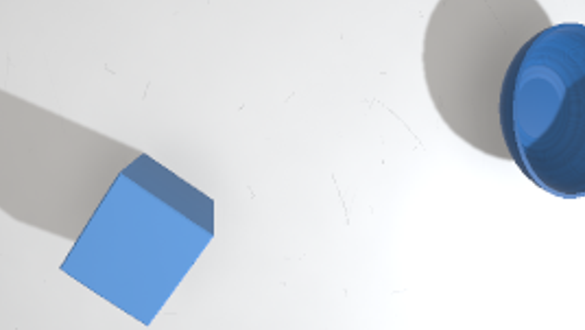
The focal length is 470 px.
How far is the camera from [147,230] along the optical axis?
0.673 ft

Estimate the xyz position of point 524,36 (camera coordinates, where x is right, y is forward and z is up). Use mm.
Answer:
(169, 306, 91)

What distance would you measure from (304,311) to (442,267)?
101 millimetres

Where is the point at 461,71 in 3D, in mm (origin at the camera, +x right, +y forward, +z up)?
(114, 301, 62)

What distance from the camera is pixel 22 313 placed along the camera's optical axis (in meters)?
0.276

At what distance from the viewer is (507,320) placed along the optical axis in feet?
1.107

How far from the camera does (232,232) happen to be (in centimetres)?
29.1

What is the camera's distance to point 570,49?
291 millimetres

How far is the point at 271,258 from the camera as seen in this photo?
11.73 inches

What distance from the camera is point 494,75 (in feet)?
1.004

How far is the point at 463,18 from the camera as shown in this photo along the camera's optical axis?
0.297m

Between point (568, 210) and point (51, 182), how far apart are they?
37.6cm
